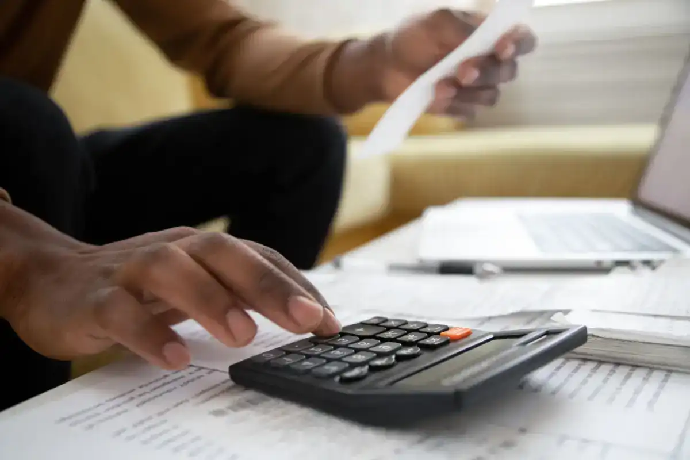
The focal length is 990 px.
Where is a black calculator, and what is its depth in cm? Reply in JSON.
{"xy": [403, 369], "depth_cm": 51.6}
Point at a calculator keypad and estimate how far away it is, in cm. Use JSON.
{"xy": [361, 349], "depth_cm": 54.3}
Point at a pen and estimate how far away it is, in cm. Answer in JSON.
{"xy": [421, 266], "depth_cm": 83.1}
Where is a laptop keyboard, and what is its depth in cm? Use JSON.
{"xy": [589, 234], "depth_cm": 90.7}
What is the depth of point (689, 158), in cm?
93.4
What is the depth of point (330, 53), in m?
0.989
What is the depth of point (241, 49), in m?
1.061
